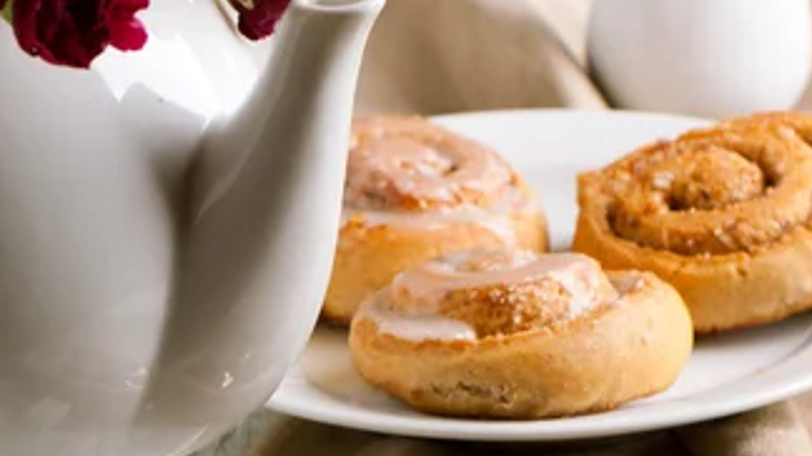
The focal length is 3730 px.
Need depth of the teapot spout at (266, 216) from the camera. 80.3 centimetres from the camera.
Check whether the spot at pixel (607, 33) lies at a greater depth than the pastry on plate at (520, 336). yes
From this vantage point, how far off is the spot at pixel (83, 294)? Roughly 79.3 centimetres.
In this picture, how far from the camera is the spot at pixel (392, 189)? About 95.6 centimetres from the camera.
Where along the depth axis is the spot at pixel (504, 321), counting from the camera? I'd say 88.6 centimetres.
